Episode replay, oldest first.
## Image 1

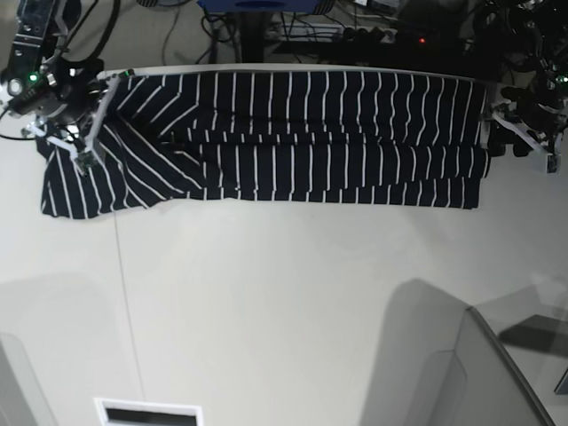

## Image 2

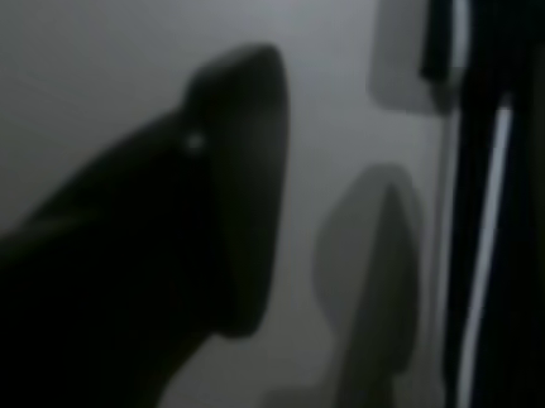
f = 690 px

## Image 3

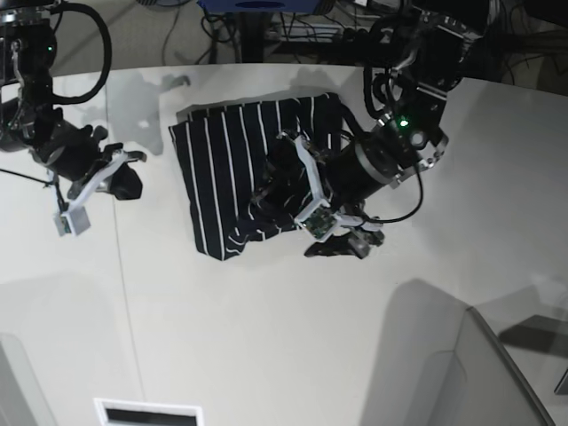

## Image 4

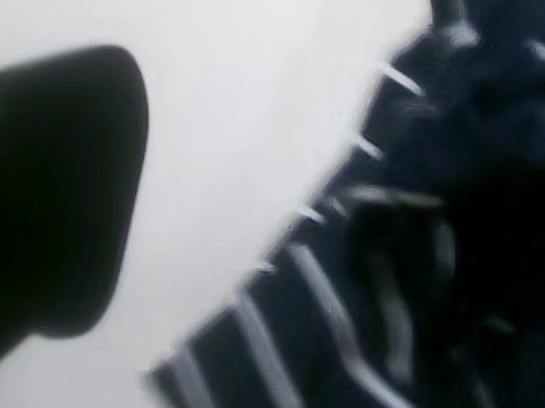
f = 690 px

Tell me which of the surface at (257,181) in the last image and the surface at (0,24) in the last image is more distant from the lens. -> The surface at (0,24) in the last image.
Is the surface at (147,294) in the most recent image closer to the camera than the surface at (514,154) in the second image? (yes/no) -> No.
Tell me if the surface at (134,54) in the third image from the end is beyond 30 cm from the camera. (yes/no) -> No.
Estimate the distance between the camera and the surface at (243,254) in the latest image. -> 25.5 cm.
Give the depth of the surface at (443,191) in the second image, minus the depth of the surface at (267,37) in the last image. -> -10.4 cm.
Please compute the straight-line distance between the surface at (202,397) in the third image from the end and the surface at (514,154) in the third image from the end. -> 10.2 cm.
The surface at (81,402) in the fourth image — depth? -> 26.8 cm.
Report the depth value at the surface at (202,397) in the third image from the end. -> 19.3 cm.
